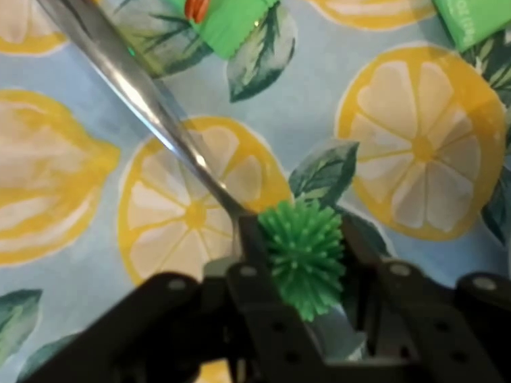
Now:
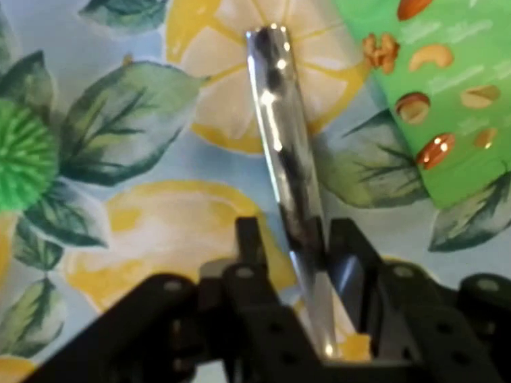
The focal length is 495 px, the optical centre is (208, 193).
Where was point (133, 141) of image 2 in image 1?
out of view
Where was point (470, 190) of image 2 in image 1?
[245, 34]
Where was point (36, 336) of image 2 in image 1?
out of view
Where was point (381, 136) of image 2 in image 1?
[149, 5]
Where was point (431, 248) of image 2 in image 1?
[232, 99]
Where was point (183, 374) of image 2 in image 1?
on the gripper
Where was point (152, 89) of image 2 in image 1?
out of view
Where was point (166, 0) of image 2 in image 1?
out of view
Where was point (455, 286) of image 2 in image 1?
[266, 128]
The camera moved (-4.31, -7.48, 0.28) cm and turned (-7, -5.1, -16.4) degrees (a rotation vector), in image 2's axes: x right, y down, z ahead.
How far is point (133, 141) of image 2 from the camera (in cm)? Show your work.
In image 1: out of view, so can't triangulate
Depth by eye ≈ 17.9 cm
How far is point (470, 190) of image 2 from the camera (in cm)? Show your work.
In image 1: (245, 34)
Lens distortion: small
With the camera's turn undone = (245, 34) rotated by (7, 5.1, 16.4) degrees = (347, -13)
Disparity in y = -13 - 190 = -203 px
Pixels from centre = -13 - 193 = -206 px
Depth = (focal length × move down - pixels from centre × move ahead) / disparity = (495 × (-7.48) - (-206) × 0.28) / (-203) = (-3702.6 - (-57.68)) / (-203) = -3644.92 / (-203) = 18.0 cm
